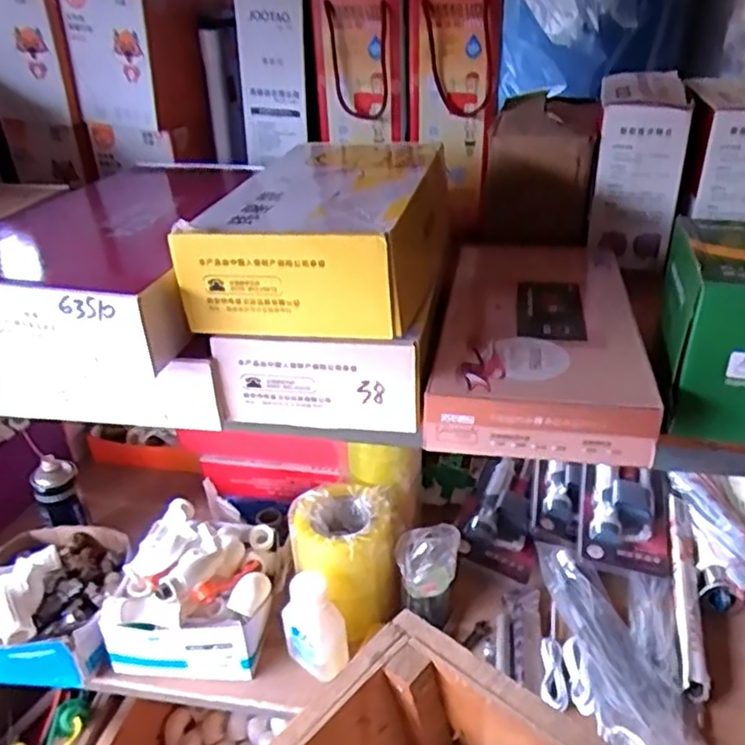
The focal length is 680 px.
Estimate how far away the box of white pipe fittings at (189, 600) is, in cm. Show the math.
Opposite edges: (180, 497), (180, 678)
True size ≈ 25.2 cm
Size in the image = 678 − 497 = 181 px
Depth = focal length × true size ÷ size in the image = 680 × 25.2 ÷ 181 = 94.7 cm
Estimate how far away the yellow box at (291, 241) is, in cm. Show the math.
Opposite edges: (167, 241), (448, 241)
True size ≈ 25.6 cm
Size in the image = 448 − 167 = 281 px
Depth = focal length × true size ÷ size in the image = 680 × 25.6 ÷ 281 = 62.0 cm
